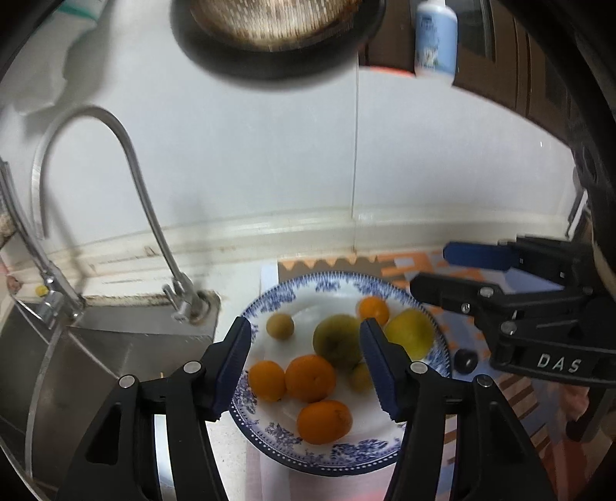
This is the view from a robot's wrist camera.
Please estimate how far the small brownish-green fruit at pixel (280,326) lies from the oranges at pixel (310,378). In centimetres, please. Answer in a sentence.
The small brownish-green fruit at pixel (280,326) and the oranges at pixel (310,378) sit about 6.9 cm from each other.
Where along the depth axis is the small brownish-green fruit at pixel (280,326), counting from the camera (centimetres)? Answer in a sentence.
Relative to the camera, the small brownish-green fruit at pixel (280,326) sits at a depth of 21.9 cm.
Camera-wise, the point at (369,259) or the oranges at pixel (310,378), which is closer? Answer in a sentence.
Comparing how far the point at (369,259) and the oranges at pixel (310,378) are from the camera, the nearer is the oranges at pixel (310,378).
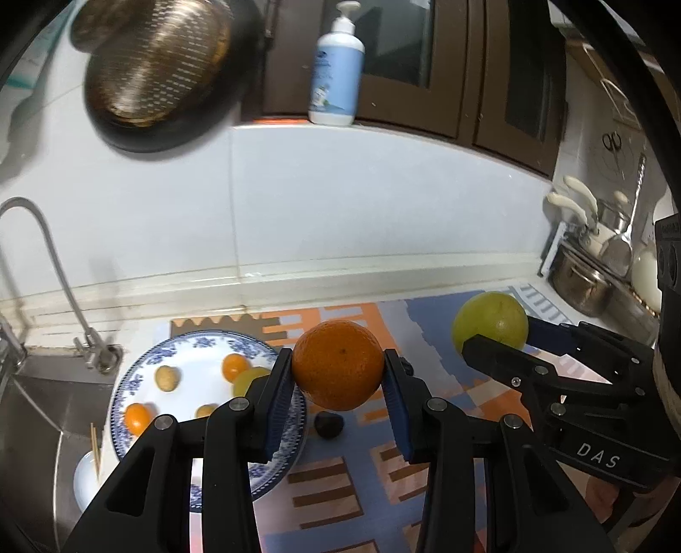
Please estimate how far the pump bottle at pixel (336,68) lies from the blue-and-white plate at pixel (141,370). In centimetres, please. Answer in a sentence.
The pump bottle at pixel (336,68) and the blue-and-white plate at pixel (141,370) sit about 42.4 cm from each other.
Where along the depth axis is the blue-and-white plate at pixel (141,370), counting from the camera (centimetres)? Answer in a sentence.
Relative to the camera, the blue-and-white plate at pixel (141,370) sits at a depth of 23.1 cm.
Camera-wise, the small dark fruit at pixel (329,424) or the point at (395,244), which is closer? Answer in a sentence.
Comparing how far the small dark fruit at pixel (329,424) and the point at (395,244) are from the camera, the nearer is the small dark fruit at pixel (329,424).
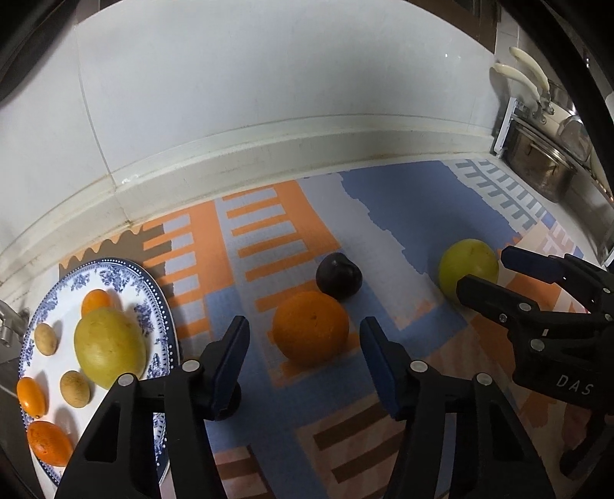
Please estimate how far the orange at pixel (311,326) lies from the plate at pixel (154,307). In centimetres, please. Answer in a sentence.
The orange at pixel (311,326) and the plate at pixel (154,307) sit about 10.7 cm from each other.
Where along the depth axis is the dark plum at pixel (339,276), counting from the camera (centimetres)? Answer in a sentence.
Relative to the camera, the dark plum at pixel (339,276) sits at a depth of 14.1 cm.
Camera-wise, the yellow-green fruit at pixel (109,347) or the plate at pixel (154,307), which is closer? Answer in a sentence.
Comparing how far the yellow-green fruit at pixel (109,347) and the plate at pixel (154,307) are from the camera, the nearer is the yellow-green fruit.
